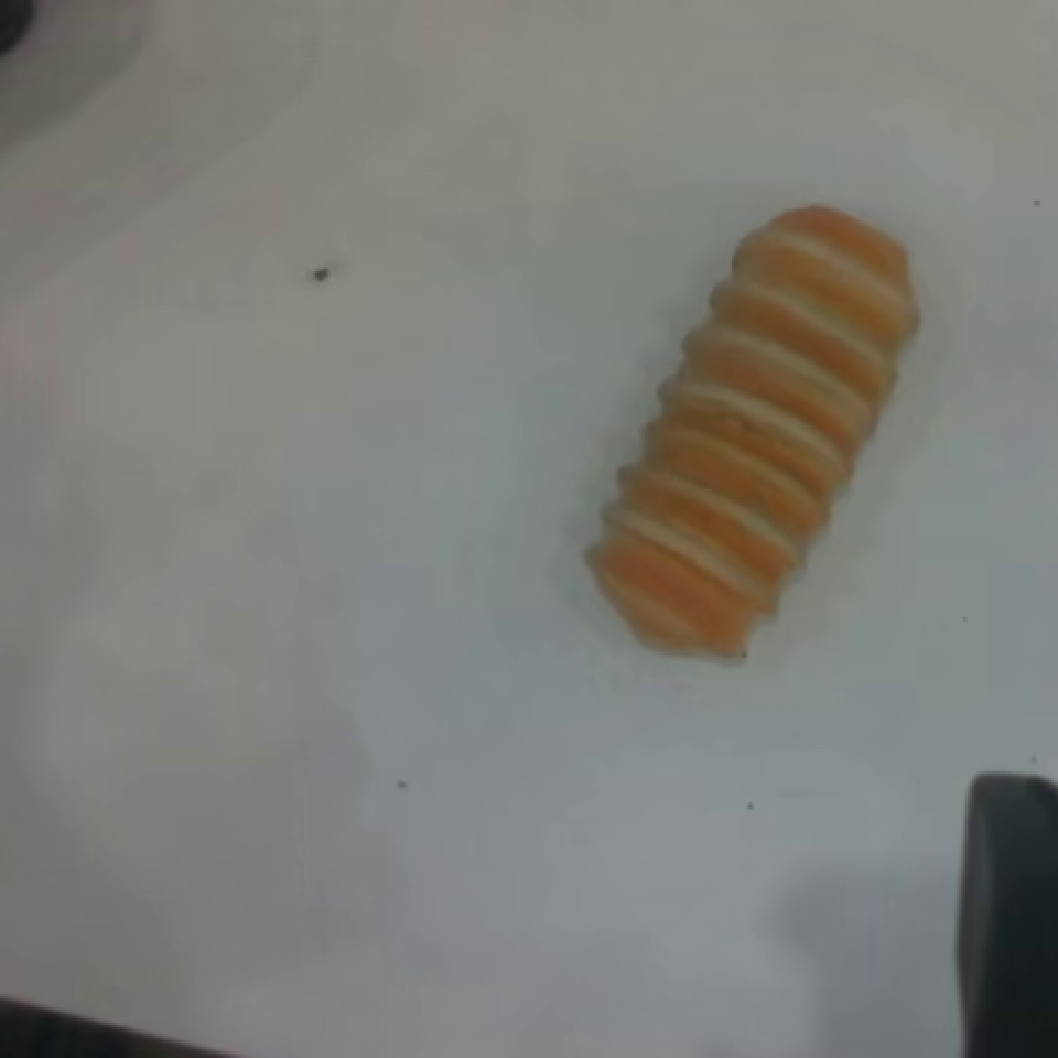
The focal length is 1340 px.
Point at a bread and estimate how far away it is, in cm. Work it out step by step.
Pixel: (752, 433)
Endpoints: (653, 645), (859, 221)
Size in pixels = sqrt((859 - 653)^2 + (645 - 221)^2) = 471 px
Physical size ≈ 14.6 cm
Depth = focal length * physical size / size in pixels = 1340 * 14.6 / 471 = 41.5 cm
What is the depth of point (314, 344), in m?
0.45
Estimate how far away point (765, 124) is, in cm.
46.3
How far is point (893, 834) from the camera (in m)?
0.40
